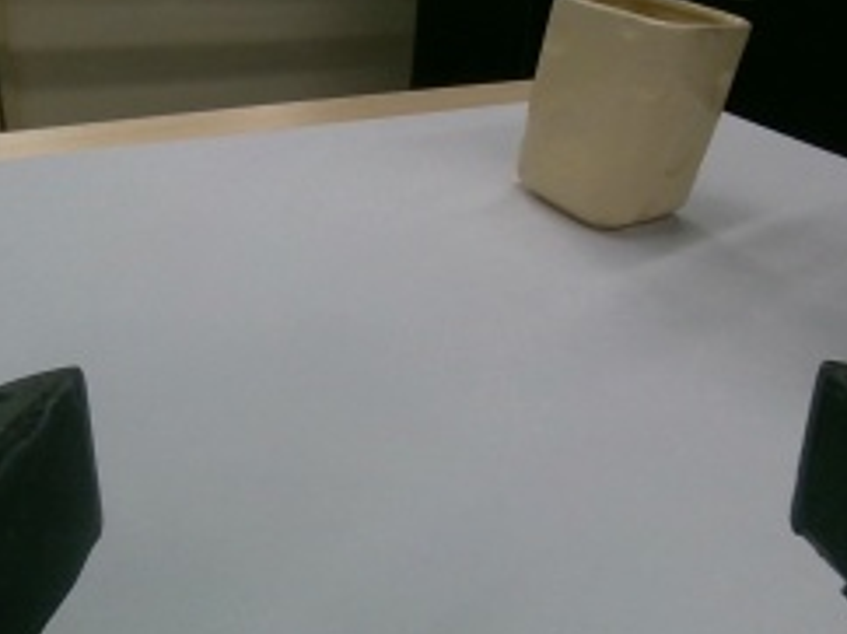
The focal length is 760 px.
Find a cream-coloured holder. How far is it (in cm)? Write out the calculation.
Pixel: (628, 99)
Edges: (532, 84), (712, 131)
Size in pixels = √((712 - 532)² + (131 - 84)²) = 186 px
Real size ≈ 9.7 cm
Distance = focal length · real size / size in pixels = 760 · 9.7 / 186 = 39.6 cm
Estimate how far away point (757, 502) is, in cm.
25.3
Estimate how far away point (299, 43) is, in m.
1.72
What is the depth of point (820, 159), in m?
0.57
